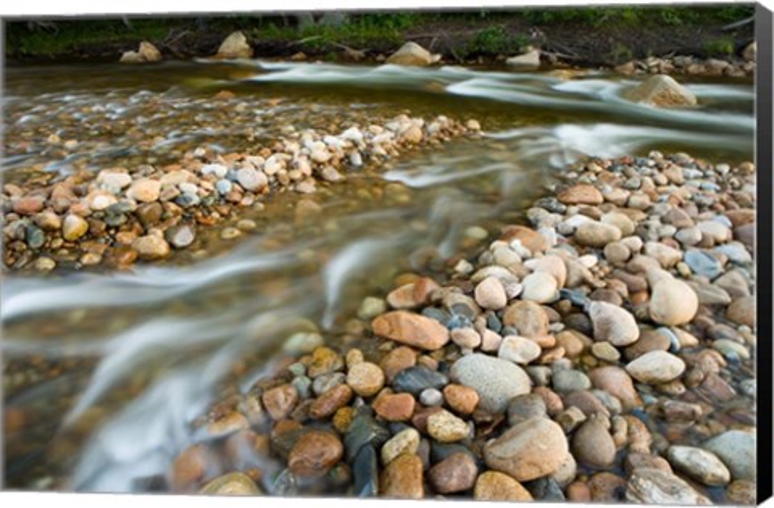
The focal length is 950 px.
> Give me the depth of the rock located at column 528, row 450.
approximately 205.2 centimetres
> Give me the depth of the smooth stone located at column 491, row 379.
approximately 214.7 centimetres
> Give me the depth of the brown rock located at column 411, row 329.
approximately 223.6 centimetres
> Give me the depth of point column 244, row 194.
approximately 254.5 centimetres
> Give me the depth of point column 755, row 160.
approximately 216.3 centimetres
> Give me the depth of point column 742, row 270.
approximately 213.7 centimetres
